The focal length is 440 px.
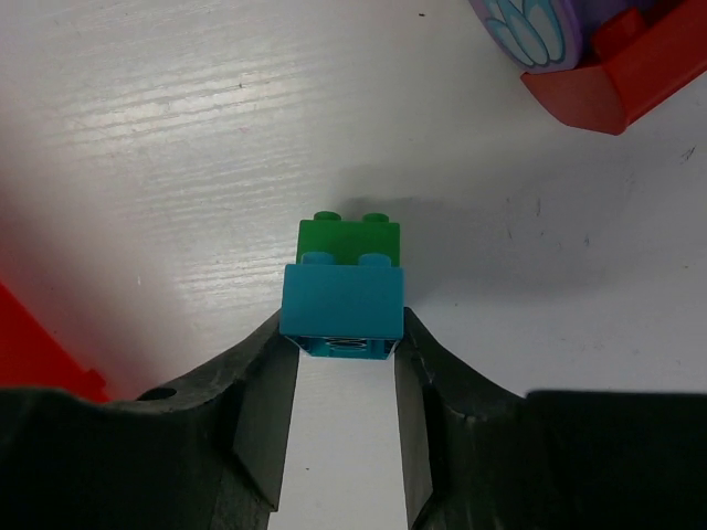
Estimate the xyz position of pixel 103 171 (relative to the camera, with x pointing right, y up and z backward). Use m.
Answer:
(-0.096, 0.034, -0.159)

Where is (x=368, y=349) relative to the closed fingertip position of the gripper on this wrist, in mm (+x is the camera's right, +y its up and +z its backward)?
(7, -9, 11)

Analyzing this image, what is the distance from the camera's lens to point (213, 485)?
0.217 feet

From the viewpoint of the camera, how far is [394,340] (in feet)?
0.39

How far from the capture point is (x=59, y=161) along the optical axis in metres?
0.16

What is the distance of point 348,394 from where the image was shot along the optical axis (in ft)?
0.61

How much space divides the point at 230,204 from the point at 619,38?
127 mm

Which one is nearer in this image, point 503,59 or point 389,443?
point 503,59

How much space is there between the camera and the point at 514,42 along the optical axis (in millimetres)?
118

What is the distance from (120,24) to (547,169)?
149 millimetres

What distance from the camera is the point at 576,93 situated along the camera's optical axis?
0.346ft

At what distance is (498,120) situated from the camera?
0.14 metres

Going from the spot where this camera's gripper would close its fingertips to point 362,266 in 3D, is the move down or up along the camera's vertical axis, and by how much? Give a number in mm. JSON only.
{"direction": "up", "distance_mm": 17}

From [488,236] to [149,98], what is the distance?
0.13 meters

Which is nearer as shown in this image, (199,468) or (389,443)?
(199,468)

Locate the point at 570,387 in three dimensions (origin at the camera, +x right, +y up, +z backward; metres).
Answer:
(0.086, -0.051, -0.177)

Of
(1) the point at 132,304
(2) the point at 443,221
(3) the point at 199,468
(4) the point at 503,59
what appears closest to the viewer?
(3) the point at 199,468

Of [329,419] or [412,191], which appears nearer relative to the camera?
[412,191]

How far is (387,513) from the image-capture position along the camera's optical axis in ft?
0.69

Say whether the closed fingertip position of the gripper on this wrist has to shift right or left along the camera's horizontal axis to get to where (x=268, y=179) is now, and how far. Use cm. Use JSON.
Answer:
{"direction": "left", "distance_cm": 2.8}

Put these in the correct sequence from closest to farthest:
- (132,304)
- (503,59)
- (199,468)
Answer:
1. (199,468)
2. (503,59)
3. (132,304)

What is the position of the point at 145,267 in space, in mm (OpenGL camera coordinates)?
(-87, -2, -172)

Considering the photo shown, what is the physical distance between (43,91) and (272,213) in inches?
3.51

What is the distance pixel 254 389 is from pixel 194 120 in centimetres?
10.3

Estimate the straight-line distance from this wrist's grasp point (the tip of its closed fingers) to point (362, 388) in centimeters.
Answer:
5.1

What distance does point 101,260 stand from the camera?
173 mm

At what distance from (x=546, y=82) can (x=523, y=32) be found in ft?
0.06
